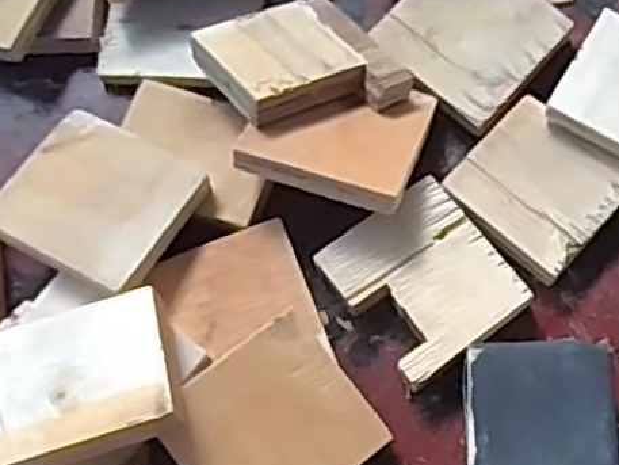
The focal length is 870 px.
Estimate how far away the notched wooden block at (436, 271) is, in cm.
47.6
